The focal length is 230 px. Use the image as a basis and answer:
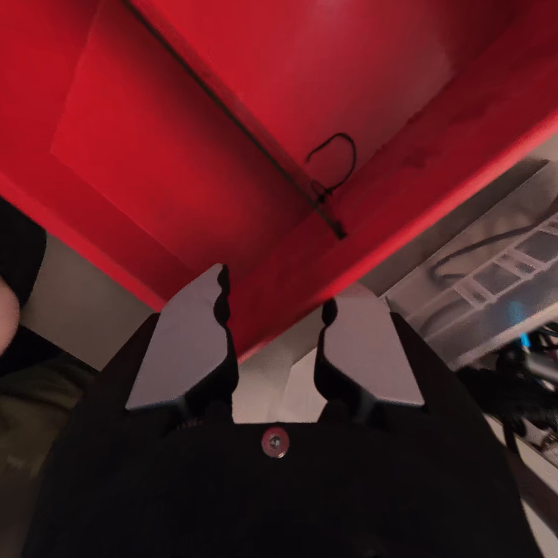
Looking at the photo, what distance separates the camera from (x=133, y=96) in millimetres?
164

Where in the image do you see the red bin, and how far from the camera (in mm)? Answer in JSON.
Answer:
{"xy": [181, 136], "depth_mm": 172}

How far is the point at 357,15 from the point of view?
132 mm

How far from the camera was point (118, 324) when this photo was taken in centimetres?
27.5

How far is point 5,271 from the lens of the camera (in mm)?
240

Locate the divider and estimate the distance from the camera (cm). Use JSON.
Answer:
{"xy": [241, 126], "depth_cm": 10.5}

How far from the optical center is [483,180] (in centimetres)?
7.3

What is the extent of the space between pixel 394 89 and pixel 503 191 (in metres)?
0.10

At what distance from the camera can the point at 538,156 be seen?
0.488 ft

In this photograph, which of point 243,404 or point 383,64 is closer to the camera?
point 383,64

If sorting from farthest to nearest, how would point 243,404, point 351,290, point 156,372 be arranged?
point 243,404
point 351,290
point 156,372

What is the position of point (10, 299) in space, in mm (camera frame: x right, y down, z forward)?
(-283, 22, 247)

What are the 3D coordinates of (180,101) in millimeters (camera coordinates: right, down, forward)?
(-68, -123, 162)

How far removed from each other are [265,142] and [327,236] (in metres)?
0.06

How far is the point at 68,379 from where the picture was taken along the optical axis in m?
0.34

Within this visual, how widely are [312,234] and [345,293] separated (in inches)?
2.38

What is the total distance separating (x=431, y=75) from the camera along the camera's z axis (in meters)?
0.14

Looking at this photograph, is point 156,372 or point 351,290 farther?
point 351,290

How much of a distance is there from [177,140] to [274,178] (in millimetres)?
77

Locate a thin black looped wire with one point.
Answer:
[347,154]
